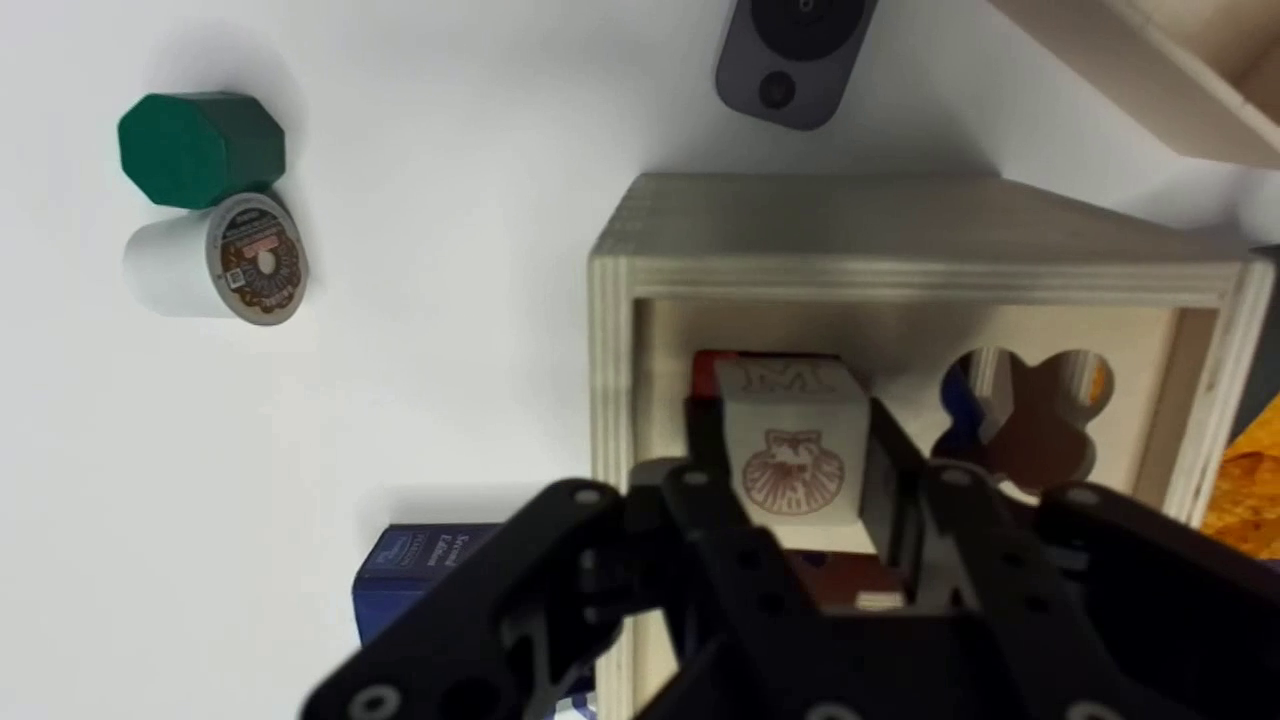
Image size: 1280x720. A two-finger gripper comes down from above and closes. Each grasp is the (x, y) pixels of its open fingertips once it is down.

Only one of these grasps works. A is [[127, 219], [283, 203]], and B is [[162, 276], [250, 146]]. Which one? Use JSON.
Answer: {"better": "A", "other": "too_narrow"}

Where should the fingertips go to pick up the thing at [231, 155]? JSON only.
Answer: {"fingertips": [[99, 189], [328, 235]]}

